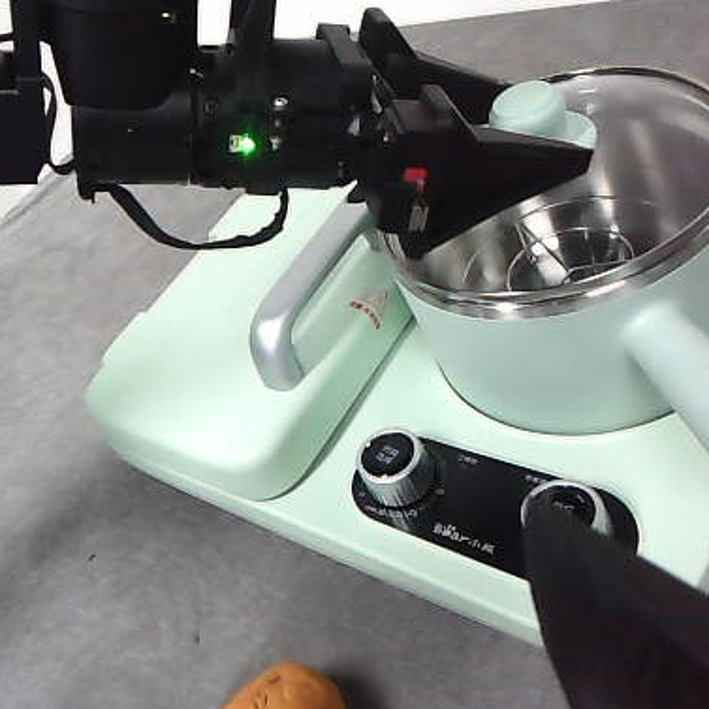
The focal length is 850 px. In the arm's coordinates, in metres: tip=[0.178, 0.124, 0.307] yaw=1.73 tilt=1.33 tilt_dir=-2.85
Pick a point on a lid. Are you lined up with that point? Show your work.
Lid: pixel (661, 187)
Spot straight below the gripper: below the picture
Offset right in the picture ≈ 0.130 m
Offset up in the picture ≈ 0.273 m
Picture right, in the arm's axes = (cos(yaw), sin(yaw)) = (cos(1.73), sin(1.73)) = (-0.159, 0.987)
Picture up, in the arm's axes = (-sin(yaw), cos(yaw)) = (-0.987, -0.159)
Move = offset right · picture right + offset up · picture up = 0.130 · (-0.159, 0.987) + 0.273 · (-0.987, -0.159) = (-0.290, 0.085) m
Goal = tip + move = (0.178, 0.124) + (-0.290, 0.085) = (-0.112, 0.209) m
Length of the move = √((-0.290)² + 0.085²) = 0.302 m
Lined up (within 0.02 m)? 0.302 ≥ 0.02, so no
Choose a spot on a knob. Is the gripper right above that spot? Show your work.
Knob: pixel (397, 471)
Spot straight below the gripper: below the picture
Offset right in the picture ≈ -0.026 m
Offset up in the picture ≈ 0.196 m
Picture right, in the arm's axes = (cos(yaw), sin(yaw)) = (cos(1.73), sin(1.73)) = (-0.159, 0.987)
Picture up, in the arm's axes = (-sin(yaw), cos(yaw)) = (-0.987, -0.159)
Move = offset right · picture right + offset up · picture up = -0.026 · (-0.159, 0.987) + 0.196 · (-0.987, -0.159) = (-0.189, -0.057) m
Goal = tip + move = (0.178, 0.124) + (-0.189, -0.057) = (-0.011, 0.067) m
Length of the move = √((-0.189)² + (-0.057)²) = 0.197 m
Lined up (within 0.02 m)? 0.197 ≥ 0.02, so no
